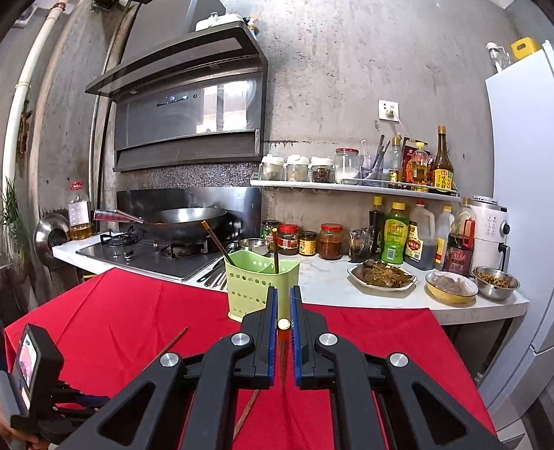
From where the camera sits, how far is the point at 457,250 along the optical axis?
1.975 feet

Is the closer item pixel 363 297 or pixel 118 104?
pixel 363 297

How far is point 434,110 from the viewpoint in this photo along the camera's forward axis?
72.6cm

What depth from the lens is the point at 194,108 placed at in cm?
89.4

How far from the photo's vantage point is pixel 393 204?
80.5 cm

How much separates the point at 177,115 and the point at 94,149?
0.783m

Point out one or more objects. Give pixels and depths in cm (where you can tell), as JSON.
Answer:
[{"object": "holder", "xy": [257, 285], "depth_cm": 41.5}, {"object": "wok", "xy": [183, 218]}, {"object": "chopstick", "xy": [284, 337]}, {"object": "white fridge", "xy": [533, 207]}]

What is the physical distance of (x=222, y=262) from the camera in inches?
31.50

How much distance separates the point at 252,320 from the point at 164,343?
384 millimetres

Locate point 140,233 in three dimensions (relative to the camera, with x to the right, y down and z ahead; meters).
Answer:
(-0.692, 0.037, 1.016)

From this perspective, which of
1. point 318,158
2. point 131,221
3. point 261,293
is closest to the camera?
point 261,293

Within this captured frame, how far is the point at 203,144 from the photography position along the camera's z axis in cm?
94.6

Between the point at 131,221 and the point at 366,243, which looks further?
the point at 366,243

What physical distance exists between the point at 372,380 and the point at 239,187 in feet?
3.176

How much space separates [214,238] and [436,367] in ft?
1.552

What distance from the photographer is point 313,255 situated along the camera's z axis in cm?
91.7

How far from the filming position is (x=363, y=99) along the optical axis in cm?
79.7

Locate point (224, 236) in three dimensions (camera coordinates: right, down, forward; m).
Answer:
(-0.240, 0.053, 1.034)
